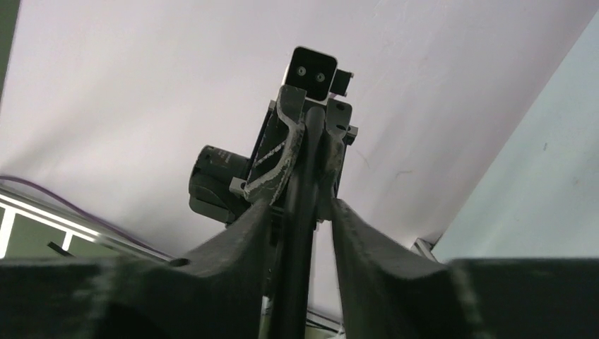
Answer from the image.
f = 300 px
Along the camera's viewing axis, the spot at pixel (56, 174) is 669 mm out.
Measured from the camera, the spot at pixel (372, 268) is 68 mm away.
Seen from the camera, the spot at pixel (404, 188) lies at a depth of 667 mm.
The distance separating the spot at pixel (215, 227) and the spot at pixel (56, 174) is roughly 370 mm.
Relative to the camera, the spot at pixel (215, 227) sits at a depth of 696 mm.
